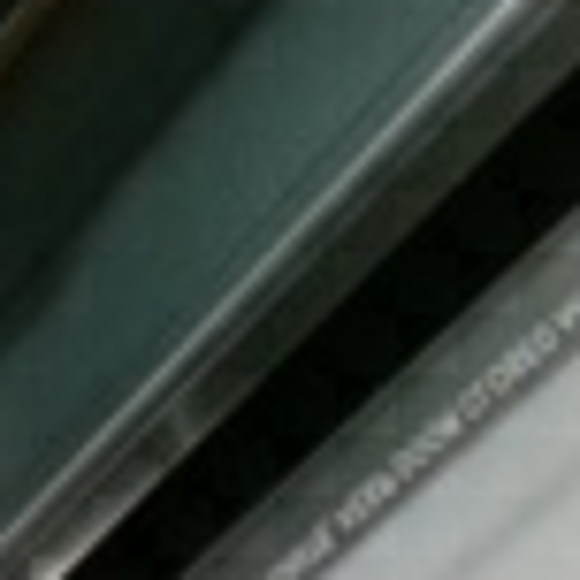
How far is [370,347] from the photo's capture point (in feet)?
0.617

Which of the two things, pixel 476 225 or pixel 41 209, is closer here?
pixel 476 225

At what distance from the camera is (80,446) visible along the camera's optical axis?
0.703 ft

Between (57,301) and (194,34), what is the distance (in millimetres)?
60

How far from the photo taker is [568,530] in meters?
0.179

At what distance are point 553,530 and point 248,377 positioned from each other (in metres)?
0.055

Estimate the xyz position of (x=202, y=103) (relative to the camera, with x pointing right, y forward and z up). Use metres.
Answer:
(-0.017, 0.216, 0.035)

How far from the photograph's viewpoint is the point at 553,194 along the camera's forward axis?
170 millimetres

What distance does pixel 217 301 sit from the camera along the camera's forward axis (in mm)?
200

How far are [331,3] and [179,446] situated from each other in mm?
82

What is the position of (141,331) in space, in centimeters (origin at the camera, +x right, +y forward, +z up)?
(-2.7, 21.3, -0.8)

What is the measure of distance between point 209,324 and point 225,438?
0.020 metres

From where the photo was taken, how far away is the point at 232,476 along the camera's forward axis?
199mm

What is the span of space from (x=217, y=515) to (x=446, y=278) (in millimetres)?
58

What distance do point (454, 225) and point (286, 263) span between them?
3.0cm

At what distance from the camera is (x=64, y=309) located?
0.751 feet

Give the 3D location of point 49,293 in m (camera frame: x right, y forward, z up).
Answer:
(-0.049, 0.233, -0.001)

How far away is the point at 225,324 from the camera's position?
0.653 feet

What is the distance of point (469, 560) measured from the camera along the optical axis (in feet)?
0.620
